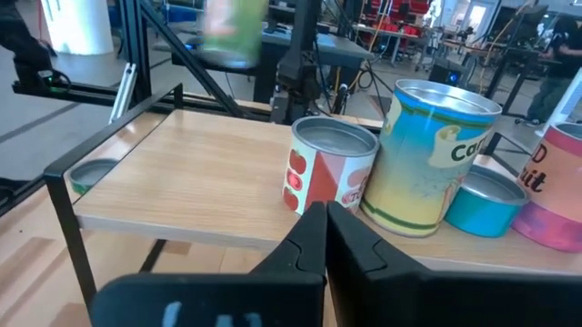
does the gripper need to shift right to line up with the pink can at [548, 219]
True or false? true
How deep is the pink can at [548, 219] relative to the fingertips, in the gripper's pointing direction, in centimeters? That'd be 9.8 centimeters.
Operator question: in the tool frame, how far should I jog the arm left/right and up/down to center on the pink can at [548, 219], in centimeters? It's 18.2 centimeters to the right and 6.1 centimeters down.
